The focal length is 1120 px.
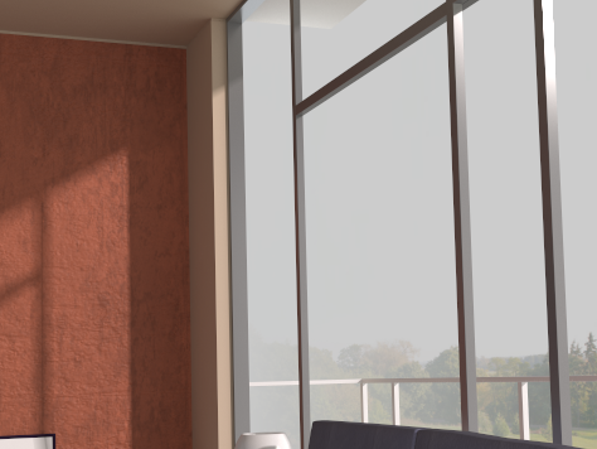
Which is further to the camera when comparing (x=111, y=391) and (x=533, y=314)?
(x=533, y=314)

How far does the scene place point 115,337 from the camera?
6.60 metres

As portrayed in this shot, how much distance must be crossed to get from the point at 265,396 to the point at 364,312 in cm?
288

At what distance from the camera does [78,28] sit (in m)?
6.61

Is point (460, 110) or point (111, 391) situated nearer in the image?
point (460, 110)

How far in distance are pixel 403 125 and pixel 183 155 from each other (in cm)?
1717

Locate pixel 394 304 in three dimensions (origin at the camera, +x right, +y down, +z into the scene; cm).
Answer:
(202, 168, 2332)

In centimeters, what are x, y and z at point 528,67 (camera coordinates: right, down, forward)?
(473, -322, 2297)

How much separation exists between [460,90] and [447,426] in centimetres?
1953

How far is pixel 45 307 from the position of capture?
6.49 meters

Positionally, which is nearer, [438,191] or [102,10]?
[102,10]

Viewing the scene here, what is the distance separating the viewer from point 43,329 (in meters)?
6.47

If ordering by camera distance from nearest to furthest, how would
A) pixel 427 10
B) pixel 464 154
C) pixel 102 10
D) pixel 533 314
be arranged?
1. pixel 464 154
2. pixel 102 10
3. pixel 533 314
4. pixel 427 10

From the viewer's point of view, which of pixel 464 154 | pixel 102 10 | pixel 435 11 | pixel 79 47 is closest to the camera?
pixel 464 154

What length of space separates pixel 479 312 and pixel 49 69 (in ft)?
55.9

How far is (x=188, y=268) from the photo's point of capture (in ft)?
22.3

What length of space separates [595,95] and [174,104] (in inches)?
670

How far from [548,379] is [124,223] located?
3032 mm

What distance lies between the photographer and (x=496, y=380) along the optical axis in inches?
197

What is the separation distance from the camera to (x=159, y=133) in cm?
686

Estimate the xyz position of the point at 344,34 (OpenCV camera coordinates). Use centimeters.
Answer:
(100, -411, 2442)

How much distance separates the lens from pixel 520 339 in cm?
2234

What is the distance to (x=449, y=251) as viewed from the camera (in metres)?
23.1
